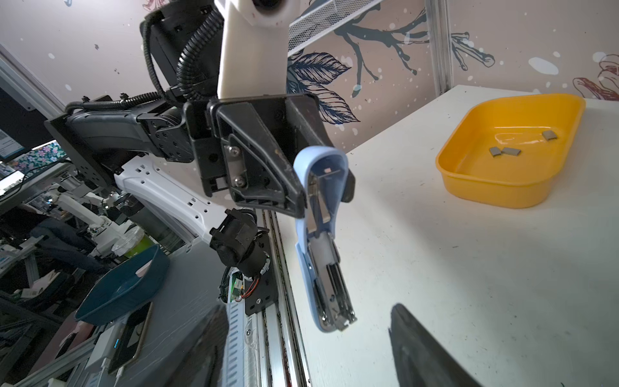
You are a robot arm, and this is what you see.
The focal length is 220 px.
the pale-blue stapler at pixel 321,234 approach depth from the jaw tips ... 0.04m
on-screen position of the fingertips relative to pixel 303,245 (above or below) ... below
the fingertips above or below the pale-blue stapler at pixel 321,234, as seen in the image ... below
